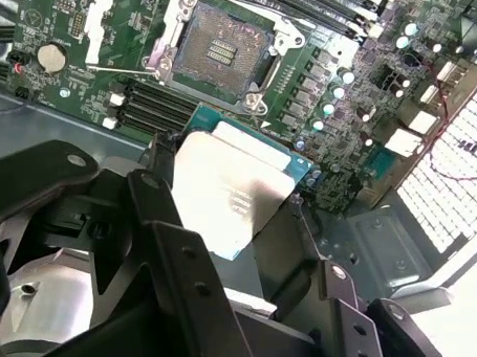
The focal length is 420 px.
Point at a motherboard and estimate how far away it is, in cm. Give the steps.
Location: (312, 54)
Opposite edges: (9, 88), (420, 88)
Apparent size = 420 - 9 = 411 px
Actual size ≈ 31.1 cm
Depth = focal length · actual size / apparent size = 420 · 31.1 / 411 = 31.8 cm
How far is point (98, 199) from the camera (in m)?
0.105
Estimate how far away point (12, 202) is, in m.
0.083
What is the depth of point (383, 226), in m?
0.299
